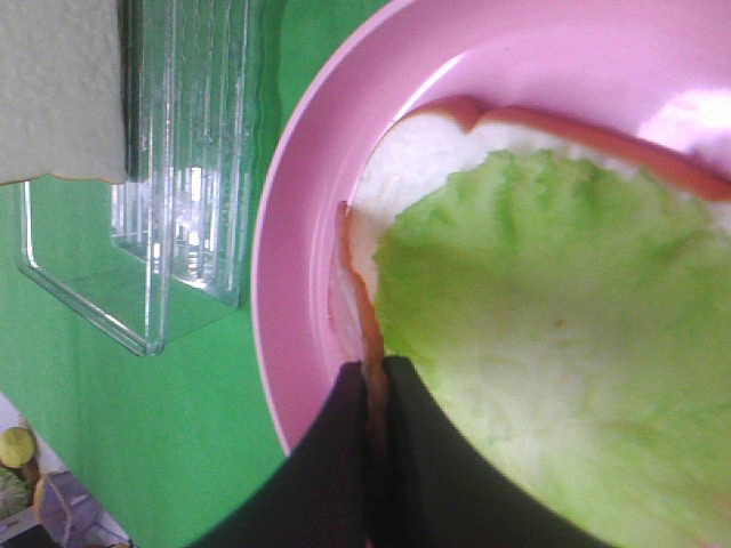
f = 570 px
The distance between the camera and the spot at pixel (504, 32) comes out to 15.8 cm.
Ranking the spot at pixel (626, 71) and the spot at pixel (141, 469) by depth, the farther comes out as the spot at pixel (141, 469).
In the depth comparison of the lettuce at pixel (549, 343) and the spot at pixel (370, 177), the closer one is the lettuce at pixel (549, 343).
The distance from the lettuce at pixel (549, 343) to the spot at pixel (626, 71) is 7.1 cm.
